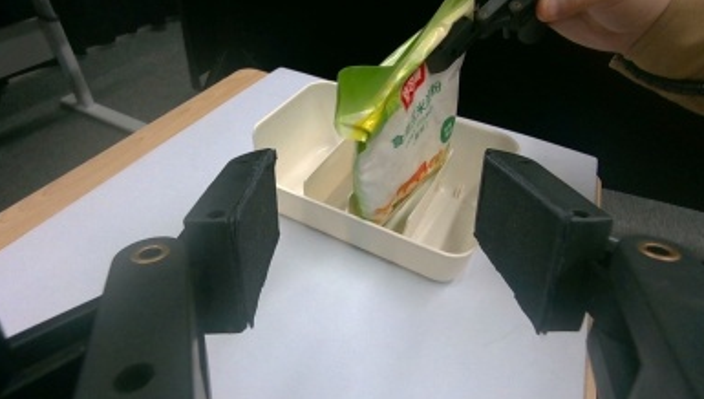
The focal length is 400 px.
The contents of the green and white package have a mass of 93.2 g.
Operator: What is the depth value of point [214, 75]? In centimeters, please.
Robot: 154.1 cm.
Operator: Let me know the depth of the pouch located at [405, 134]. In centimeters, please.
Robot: 29.6 cm.
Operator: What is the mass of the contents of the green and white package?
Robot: The contents of the green and white package have a mass of 93.2 g.
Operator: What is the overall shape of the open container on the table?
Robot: Rectangular with rounded corners
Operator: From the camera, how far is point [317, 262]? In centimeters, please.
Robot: 37.6 cm.
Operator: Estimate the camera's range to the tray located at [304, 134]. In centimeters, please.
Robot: 46.0 cm.
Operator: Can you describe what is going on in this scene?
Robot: A green and white printed package is held upright in an open cream-coloured container on a table with a pale top and a wooden edge. A person's hand is at the upper right, next to a black tool at the top of the package. Two black gripper jaws frame the view from the left and right.
